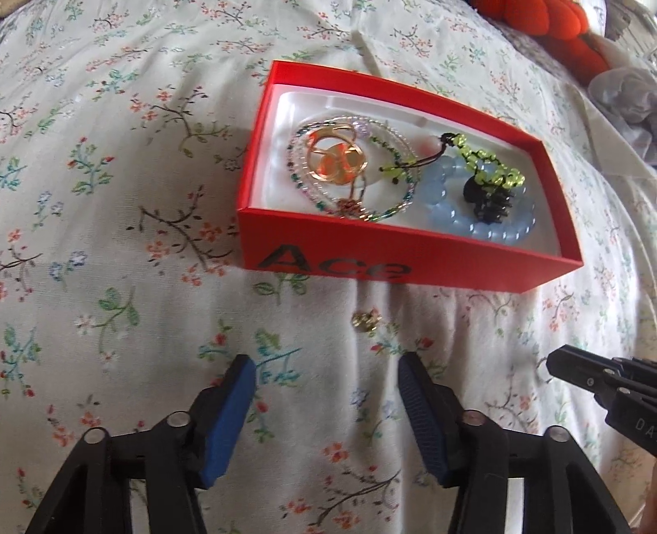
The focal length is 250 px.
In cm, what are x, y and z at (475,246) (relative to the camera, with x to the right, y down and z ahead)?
(5.9, -1.2, 11.2)

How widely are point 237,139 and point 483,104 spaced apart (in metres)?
0.258

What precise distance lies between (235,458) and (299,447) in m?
0.030

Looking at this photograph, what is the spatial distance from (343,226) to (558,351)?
0.549 feet

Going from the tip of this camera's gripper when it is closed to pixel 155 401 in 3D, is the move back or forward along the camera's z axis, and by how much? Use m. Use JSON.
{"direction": "back", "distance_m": 0.020}

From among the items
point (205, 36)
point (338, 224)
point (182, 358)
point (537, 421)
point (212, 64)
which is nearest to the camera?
point (338, 224)

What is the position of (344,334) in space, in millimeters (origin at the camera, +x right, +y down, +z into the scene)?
(8, 28, 147)

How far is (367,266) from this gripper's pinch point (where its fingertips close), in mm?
44

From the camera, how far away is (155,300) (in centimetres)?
12.3

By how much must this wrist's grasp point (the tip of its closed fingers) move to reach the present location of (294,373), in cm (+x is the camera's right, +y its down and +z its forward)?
(-1.6, 1.0, 0.3)

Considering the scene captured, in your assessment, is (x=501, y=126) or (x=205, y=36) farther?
(x=205, y=36)

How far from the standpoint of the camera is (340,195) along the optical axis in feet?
0.420

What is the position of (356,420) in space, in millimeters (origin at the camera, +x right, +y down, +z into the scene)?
(13, 69, 133)

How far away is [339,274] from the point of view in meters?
0.149

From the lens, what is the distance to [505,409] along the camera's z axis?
14.7 cm

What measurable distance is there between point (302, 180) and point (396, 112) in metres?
0.076

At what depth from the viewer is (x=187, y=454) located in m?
0.063

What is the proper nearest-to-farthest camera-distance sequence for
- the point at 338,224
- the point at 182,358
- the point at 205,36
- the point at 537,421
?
1. the point at 338,224
2. the point at 182,358
3. the point at 537,421
4. the point at 205,36

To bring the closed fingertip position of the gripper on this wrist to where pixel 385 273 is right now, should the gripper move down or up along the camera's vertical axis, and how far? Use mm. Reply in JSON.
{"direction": "up", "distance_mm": 36}

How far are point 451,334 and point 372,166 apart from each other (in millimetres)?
100

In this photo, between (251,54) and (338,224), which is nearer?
(338,224)

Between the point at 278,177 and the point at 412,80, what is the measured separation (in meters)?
0.196

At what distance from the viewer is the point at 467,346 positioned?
15.4 centimetres

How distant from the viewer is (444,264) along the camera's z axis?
0.132m

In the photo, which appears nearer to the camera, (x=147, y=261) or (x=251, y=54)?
(x=147, y=261)

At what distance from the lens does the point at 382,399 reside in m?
0.140

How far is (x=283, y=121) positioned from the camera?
0.429 ft
